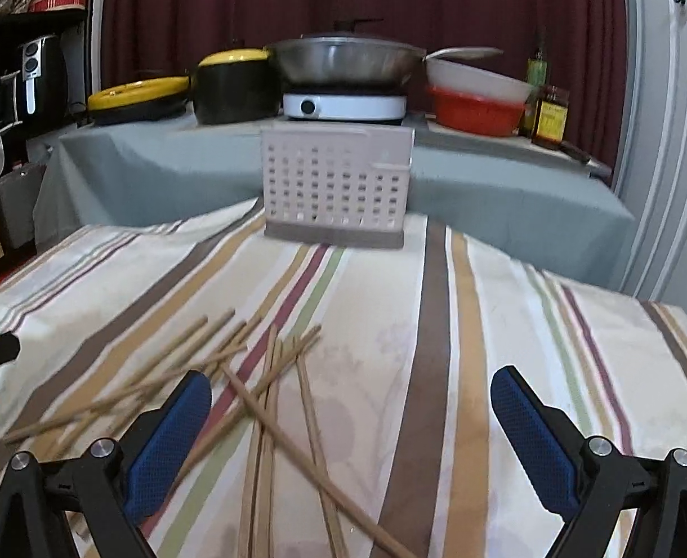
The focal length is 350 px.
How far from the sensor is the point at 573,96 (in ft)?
2.131

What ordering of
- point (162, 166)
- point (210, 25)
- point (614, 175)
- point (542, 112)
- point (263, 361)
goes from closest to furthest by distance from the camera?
point (263, 361) → point (542, 112) → point (162, 166) → point (614, 175) → point (210, 25)

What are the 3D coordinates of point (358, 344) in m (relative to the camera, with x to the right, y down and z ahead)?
(0.013, 0.056, 0.291)

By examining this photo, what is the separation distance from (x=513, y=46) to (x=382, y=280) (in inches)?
35.88

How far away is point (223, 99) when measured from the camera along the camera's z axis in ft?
2.122

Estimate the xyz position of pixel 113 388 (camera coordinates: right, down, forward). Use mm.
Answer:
(-188, 89, 225)

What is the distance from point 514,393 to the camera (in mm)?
94

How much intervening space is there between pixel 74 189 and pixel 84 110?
0.462 metres

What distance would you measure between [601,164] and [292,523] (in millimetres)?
750

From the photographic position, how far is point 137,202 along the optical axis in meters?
0.659

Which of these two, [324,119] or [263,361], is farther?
[324,119]

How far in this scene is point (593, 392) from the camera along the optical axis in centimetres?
23.0

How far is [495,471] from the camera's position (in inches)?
7.19

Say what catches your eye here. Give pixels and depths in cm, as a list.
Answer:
- wok (345, 60): 50.3 cm
- chopsticks (266, 423): 21.3 cm
- striped cloth (458, 327): 31.0 cm
- holder (337, 184): 40.2 cm

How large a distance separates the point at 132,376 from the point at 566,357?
38.8 cm

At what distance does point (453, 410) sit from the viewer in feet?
0.753

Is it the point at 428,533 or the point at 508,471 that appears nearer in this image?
the point at 428,533

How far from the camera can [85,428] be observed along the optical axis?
18.7cm
